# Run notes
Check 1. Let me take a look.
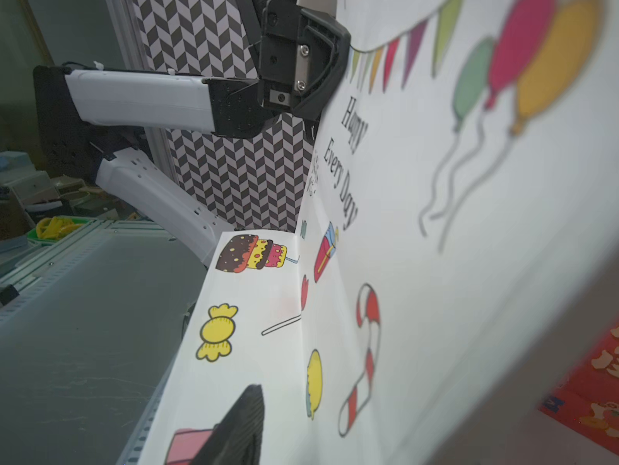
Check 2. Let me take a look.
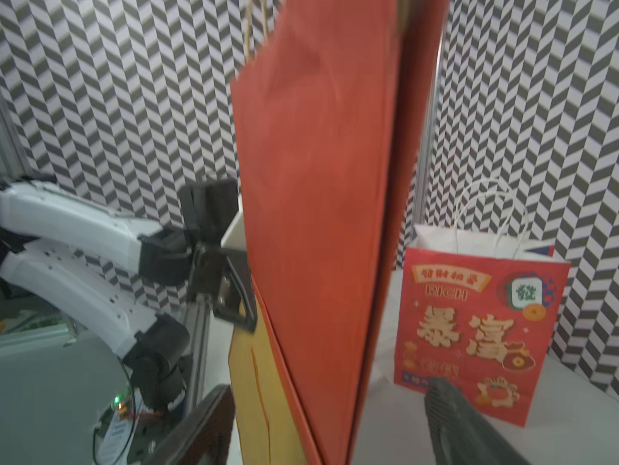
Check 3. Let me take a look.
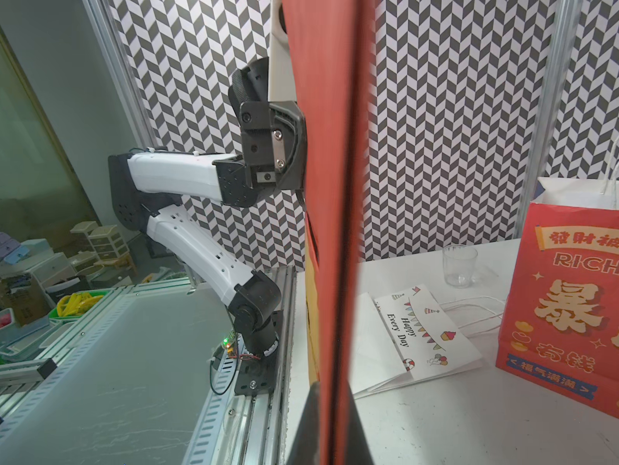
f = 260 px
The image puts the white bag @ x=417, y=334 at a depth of 19 inches.
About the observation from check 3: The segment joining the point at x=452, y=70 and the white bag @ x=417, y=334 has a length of 23 inches.
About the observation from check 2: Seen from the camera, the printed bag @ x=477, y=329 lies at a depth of 15 inches.
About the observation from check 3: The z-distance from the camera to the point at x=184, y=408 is 17 inches.
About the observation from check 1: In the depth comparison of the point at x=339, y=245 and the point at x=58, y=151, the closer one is the point at x=339, y=245.
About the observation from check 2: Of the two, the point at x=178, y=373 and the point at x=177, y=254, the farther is the point at x=178, y=373.
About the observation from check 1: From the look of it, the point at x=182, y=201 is 15 inches from the camera.
